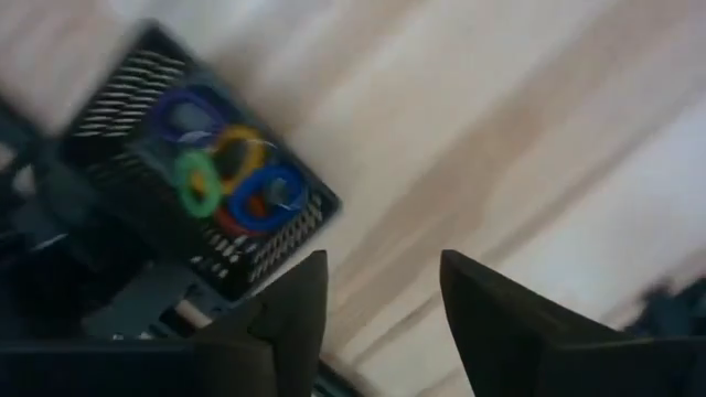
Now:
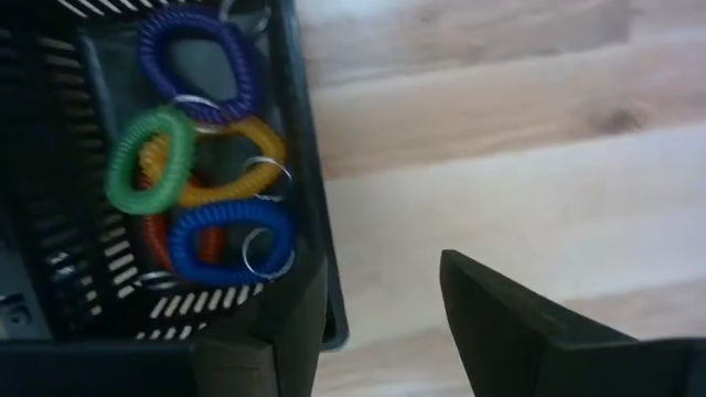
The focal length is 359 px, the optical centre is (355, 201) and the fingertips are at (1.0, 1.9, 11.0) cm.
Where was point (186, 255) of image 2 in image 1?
[247, 219]
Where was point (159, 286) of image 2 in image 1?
[250, 248]
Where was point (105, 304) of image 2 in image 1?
[227, 267]
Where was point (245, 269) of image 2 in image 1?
[283, 211]
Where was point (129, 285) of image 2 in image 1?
[234, 254]
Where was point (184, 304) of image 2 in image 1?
[269, 256]
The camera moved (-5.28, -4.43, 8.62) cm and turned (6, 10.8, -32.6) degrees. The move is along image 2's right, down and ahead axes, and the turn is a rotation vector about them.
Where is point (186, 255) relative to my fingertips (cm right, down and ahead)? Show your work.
In image 1: (247, 219)
Lens distortion: small
Without the rotation = (247, 219) rotated by (-6, -10.8, 32.6) degrees = (168, 172)
Shift in y = 172 - 255 = -83 px
Pixels from centre = 172 - 201 = -29 px
Depth = (focal length * move down - pixels from centre * move ahead) / shift = (359 * (-4.43) - (-29) * 8.62) / (-83) = (-1590.37 - (-249.98)) / (-83) = -1340.39 / (-83) = 16.1 cm
Right of the camera = (x - centre x) * depth / focal length = (186 - 355) * 16.1 / 359 = -7.6 cm
Down from the camera = (y - centre y) * depth / focal length = (255 - 201) * 16.1 / 359 = 2.4 cm
Offset = (right, down, depth) - fingertips = (-7.6, 2.4, 16.1) - (1.0, 1.9, 11.0) = (-8.6, 0.5, 5.1) cm
If I closed now, would that point be between the fingertips? no
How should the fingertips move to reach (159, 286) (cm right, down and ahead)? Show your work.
In image 1: (250, 248)
Lens distortion: small
Without the rotation = (250, 248) rotated by (-6, -10.8, 32.6) degrees = (152, 200)
Shift in y = 200 - 286 = -86 px
Pixels from centre = 200 - 201 = -1 px
Depth = (focal length * move down - pixels from centre * move ahead) / shift = (359 * (-4.43) - (-1) * 8.62) / (-86) = (-1590.37 - (-8.62)) / (-86) = -1581.75 / (-86) = 18.4 cm
Right of the camera ≈ -10.2 cm
Down from the camera ≈ 4.4 cm
Offset = (right, down, depth) - fingertips = (-10.2, 4.4, 18.4) - (1.0, 1.9, 11.0) = (-11.2, 2.5, 7.4) cm
If I closed now, would that point be between the fingertips? no
